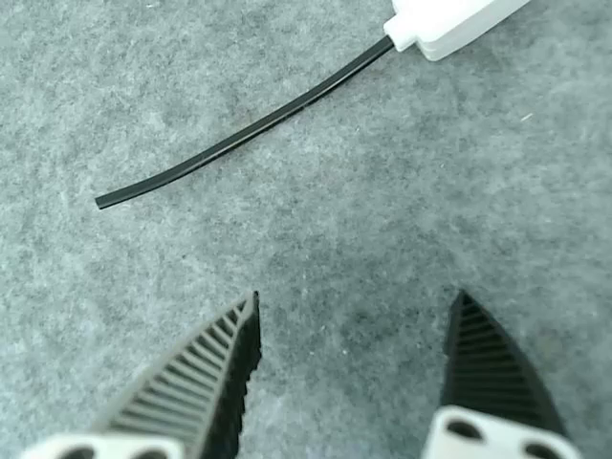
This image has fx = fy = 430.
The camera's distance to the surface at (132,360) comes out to 16.4 centimetres.
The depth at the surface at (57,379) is 17.1 centimetres.
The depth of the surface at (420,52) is 16.2 centimetres.
